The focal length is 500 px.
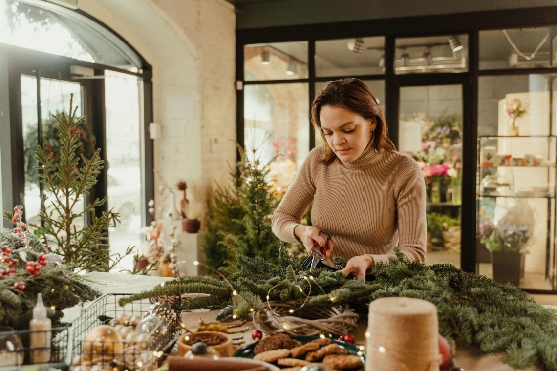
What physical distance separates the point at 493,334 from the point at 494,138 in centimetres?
439

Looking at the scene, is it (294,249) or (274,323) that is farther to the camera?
(294,249)

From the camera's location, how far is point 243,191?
436 cm

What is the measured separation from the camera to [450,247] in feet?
17.2

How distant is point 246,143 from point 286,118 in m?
0.56

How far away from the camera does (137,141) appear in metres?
5.07

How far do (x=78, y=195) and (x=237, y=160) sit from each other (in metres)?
3.27

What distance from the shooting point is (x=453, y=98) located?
203 inches

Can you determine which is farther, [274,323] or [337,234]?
[337,234]

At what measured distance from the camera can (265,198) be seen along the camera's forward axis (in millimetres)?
4262

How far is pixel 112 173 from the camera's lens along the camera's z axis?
4.61 m

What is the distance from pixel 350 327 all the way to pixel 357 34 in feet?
15.0

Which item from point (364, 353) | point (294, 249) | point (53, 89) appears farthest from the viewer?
point (294, 249)

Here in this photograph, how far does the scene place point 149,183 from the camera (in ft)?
16.9

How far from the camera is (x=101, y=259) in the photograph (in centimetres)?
268

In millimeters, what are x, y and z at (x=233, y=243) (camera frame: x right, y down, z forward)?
(-438, 572, 4859)

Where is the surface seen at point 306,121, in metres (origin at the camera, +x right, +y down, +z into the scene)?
(0.31, -0.72, 5.63)

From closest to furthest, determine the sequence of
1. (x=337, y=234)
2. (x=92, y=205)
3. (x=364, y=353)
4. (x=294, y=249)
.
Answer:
(x=364, y=353)
(x=337, y=234)
(x=92, y=205)
(x=294, y=249)

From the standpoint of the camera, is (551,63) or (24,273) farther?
(551,63)

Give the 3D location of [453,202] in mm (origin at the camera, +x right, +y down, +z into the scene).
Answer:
(1851, 178, 5238)

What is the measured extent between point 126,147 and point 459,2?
3609 mm

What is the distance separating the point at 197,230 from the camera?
16.5 ft

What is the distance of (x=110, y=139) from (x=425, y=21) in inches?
132
